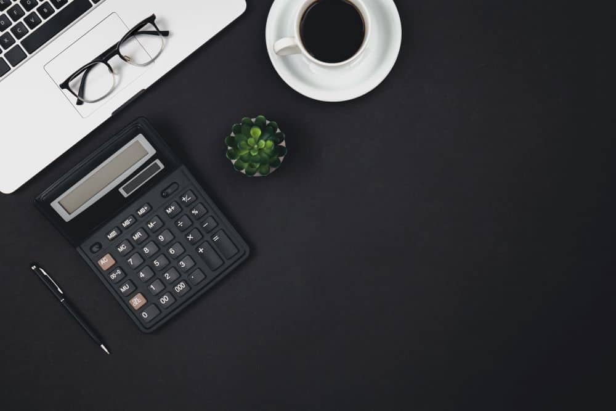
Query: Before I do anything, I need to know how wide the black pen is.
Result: 9 mm
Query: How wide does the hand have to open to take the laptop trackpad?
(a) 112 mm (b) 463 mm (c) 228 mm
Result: (a)
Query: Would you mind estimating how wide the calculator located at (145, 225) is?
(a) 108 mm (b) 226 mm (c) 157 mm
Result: (c)
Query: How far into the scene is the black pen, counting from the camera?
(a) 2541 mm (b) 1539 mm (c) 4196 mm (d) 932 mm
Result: (d)
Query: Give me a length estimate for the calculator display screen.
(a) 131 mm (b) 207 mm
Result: (a)
